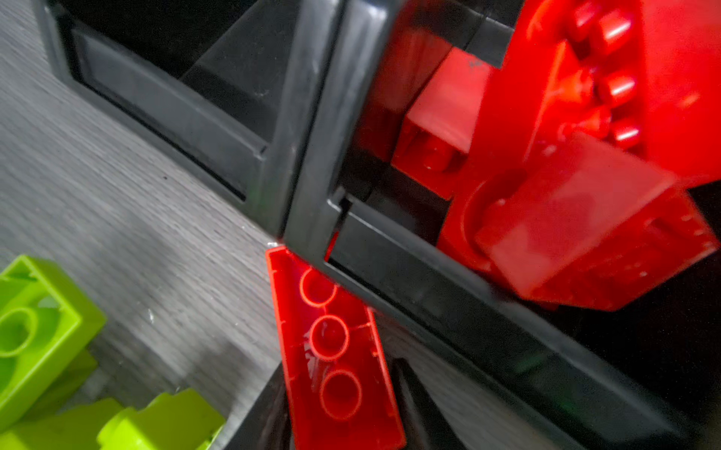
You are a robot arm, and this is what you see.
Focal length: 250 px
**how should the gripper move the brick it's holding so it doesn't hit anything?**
lift it clear above the rim of the black bin before moving it over and letting go.

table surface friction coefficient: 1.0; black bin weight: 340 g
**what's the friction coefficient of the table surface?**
it's 1.0

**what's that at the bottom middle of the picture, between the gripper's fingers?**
it's a red toy building brick with its hollow underside showing.

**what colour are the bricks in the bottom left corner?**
light green

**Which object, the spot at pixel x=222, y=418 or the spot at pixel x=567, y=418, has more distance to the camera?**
The spot at pixel x=222, y=418

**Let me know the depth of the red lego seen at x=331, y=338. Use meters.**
0.087 m

